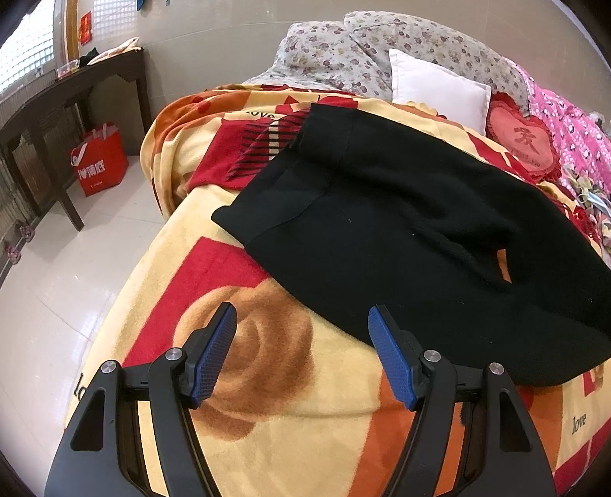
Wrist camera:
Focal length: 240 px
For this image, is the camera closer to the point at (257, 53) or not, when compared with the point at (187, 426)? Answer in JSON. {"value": false}
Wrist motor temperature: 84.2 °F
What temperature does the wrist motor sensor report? 84.2 °F
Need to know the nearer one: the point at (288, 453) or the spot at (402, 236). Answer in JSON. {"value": "point at (288, 453)"}
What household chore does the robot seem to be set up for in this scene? Folding or handling clothing
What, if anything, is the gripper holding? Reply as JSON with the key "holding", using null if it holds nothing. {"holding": null}
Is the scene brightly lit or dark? Brightly lit
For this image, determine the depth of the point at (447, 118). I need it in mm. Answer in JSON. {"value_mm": 562}
